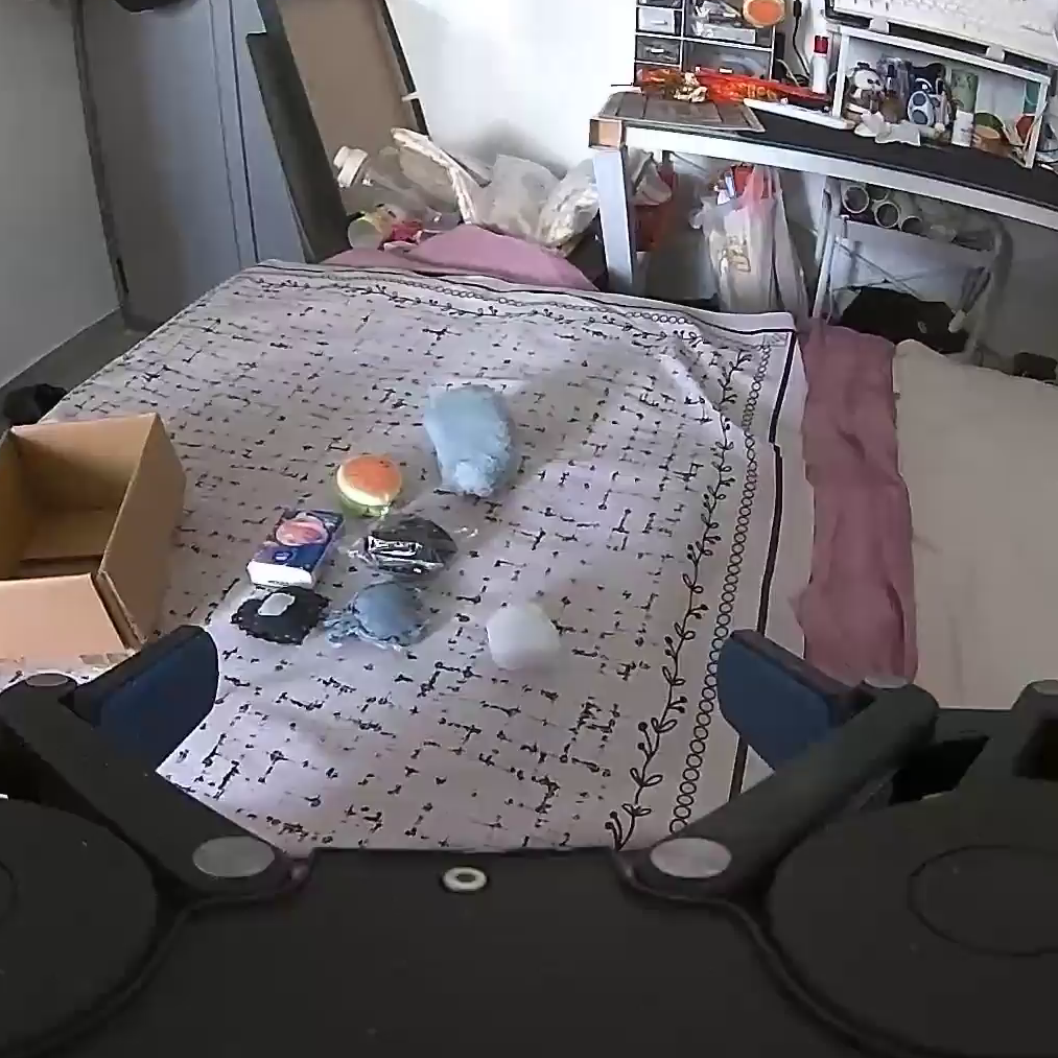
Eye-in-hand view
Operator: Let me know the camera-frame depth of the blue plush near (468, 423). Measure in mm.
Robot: 620
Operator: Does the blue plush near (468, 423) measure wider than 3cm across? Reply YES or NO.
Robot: YES
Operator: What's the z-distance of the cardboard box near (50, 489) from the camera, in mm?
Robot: 641
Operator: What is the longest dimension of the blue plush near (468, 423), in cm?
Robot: 9.2
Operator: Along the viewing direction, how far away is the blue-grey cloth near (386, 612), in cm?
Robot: 51.9
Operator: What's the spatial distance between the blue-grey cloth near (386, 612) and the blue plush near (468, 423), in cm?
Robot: 17.4
